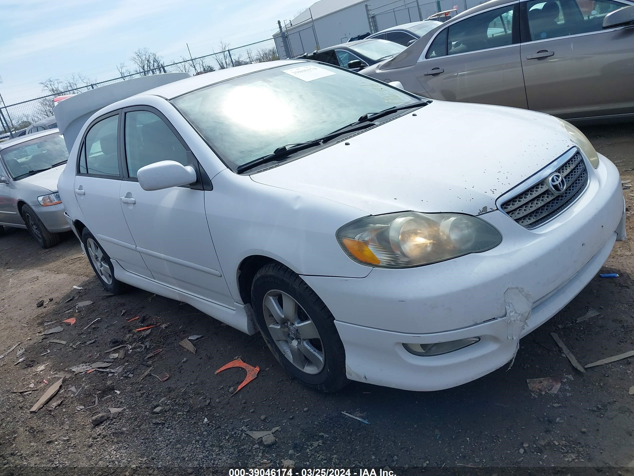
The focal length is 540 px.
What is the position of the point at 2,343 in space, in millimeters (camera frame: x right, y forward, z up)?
(-2831, 4818, -946)

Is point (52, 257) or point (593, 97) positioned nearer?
point (593, 97)

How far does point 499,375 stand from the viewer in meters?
2.69

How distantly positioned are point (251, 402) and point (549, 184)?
1.93 meters

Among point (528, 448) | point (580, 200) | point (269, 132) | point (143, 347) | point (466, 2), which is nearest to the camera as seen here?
point (528, 448)

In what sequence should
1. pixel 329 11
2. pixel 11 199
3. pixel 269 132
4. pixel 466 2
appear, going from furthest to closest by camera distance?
pixel 329 11, pixel 466 2, pixel 11 199, pixel 269 132

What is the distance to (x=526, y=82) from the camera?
18.8 ft

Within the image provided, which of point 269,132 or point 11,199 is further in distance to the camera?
point 11,199

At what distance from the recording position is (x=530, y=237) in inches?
91.3

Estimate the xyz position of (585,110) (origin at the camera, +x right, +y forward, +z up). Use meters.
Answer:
(2.73, 5.46, 1.29)

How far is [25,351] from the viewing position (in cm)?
451

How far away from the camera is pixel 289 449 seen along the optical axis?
100 inches

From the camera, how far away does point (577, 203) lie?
2.60m

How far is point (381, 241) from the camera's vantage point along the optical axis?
7.37ft

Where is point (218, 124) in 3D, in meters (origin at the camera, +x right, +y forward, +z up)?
(-0.58, 3.17, 0.67)

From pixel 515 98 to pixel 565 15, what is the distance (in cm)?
91

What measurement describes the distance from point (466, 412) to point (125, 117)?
9.92 feet

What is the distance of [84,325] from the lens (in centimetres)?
472

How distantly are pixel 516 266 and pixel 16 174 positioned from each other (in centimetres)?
804

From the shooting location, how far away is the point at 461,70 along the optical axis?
6215 millimetres

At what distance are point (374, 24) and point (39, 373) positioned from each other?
24.8 metres

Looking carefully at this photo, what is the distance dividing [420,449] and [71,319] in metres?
3.78
